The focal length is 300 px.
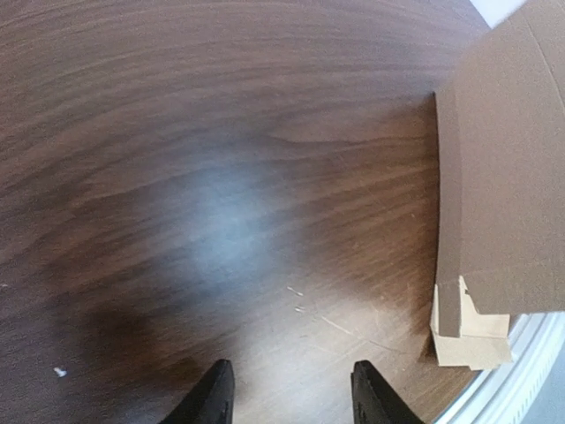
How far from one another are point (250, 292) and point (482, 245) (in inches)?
5.78

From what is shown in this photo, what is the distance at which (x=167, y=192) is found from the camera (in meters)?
0.14

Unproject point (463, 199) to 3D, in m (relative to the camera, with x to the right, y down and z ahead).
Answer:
(0.128, -0.016, 0.195)

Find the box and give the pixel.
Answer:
[499, 177]

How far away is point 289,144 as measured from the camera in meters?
0.17

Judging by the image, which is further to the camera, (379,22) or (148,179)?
(379,22)

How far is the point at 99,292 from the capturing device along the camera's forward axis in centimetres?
11.8

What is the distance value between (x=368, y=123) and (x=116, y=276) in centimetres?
19.1

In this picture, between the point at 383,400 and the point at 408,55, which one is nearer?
the point at 383,400

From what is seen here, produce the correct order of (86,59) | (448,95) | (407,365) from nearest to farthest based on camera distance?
(86,59)
(407,365)
(448,95)

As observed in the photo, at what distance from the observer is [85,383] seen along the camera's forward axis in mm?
104

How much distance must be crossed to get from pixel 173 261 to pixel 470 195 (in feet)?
0.65

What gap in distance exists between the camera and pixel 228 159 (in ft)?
0.51

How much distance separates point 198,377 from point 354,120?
0.19m

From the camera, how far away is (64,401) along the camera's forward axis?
97 millimetres

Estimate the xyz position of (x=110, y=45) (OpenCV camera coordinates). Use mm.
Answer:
(-110, -108, 138)

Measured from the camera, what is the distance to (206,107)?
156 millimetres

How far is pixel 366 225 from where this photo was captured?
18.7 centimetres
